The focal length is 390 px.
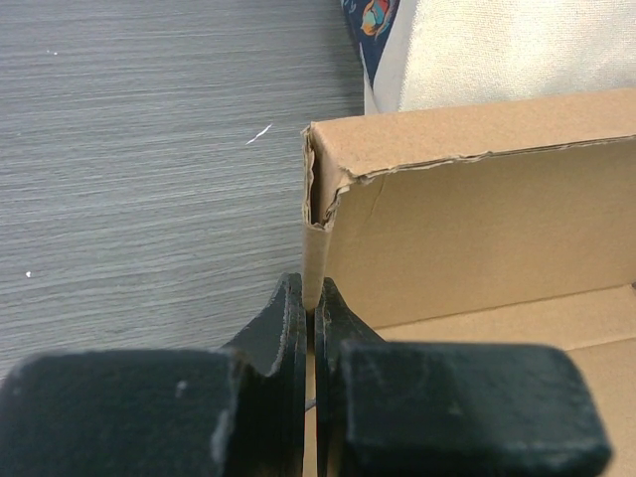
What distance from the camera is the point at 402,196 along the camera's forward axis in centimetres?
13.0

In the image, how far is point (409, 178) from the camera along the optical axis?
12.4 cm

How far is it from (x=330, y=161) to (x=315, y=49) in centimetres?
26.3

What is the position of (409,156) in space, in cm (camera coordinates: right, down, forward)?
(2.1, -2.0, 9.1)

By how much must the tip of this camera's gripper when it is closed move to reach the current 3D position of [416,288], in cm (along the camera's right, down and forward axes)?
(4.9, 0.4, 3.1)

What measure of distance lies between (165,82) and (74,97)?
6.3 centimetres

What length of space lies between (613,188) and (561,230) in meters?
0.02

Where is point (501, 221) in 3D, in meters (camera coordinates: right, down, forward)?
(0.072, -0.008, 0.152)

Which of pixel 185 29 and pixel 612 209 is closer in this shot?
pixel 612 209

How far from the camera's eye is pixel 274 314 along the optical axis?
10.4 centimetres

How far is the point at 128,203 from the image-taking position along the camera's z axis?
23.3cm

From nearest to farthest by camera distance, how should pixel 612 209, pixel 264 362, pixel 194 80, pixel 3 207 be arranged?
pixel 264 362 → pixel 612 209 → pixel 3 207 → pixel 194 80

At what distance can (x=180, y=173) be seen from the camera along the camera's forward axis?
0.25 metres

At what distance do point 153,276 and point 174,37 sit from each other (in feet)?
0.69

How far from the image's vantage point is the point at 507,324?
0.21 m

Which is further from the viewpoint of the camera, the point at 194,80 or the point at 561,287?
the point at 194,80

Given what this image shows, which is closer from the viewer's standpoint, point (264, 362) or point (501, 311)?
point (264, 362)

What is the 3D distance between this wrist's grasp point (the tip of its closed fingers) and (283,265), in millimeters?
73

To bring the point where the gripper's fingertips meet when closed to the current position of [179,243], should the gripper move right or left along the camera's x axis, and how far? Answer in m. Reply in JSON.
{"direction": "left", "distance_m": 0.076}

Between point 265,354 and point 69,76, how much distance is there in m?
0.30

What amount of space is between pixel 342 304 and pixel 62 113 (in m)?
0.26

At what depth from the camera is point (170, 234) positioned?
225 millimetres

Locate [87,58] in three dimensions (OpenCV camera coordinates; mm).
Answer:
(-175, -138, 292)

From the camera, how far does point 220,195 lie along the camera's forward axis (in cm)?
24.1

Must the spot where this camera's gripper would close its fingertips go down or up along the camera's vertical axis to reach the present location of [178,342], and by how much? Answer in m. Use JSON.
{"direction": "down", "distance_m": 0.033}

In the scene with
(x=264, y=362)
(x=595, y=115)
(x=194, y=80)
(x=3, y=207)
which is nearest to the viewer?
(x=264, y=362)

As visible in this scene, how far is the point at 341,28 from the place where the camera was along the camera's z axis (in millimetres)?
333
